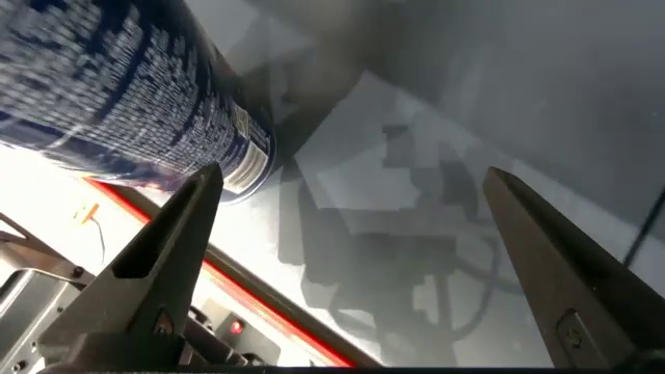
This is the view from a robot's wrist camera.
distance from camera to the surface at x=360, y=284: 0.201 m
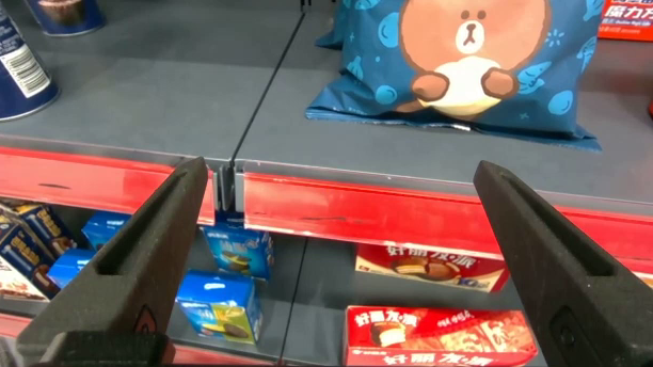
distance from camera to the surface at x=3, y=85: 0.268 m
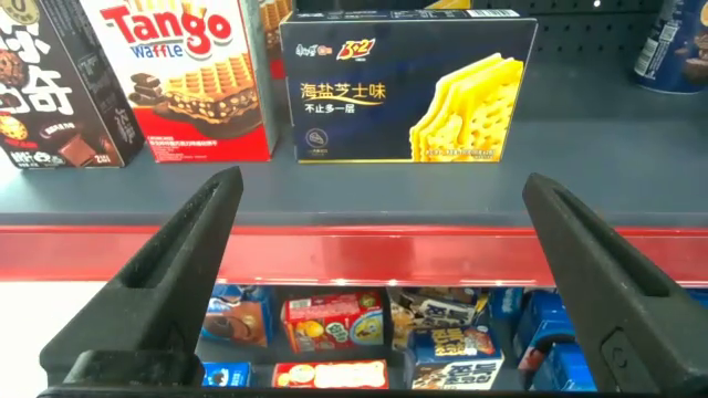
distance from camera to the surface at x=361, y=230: 0.224 m
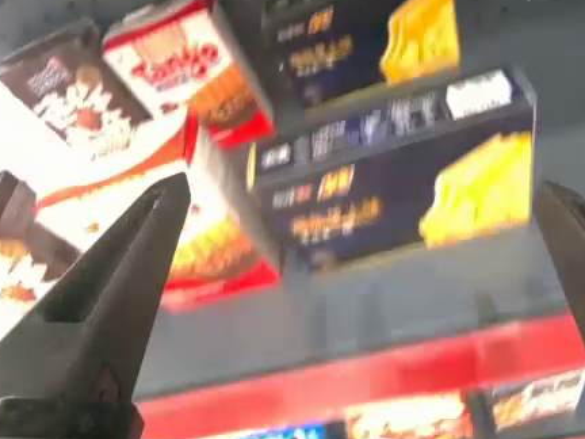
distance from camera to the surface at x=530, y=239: 0.274 m
